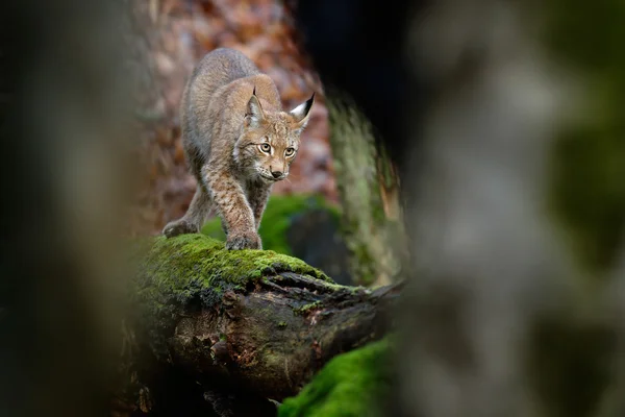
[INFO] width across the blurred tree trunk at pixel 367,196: 0.7 feet
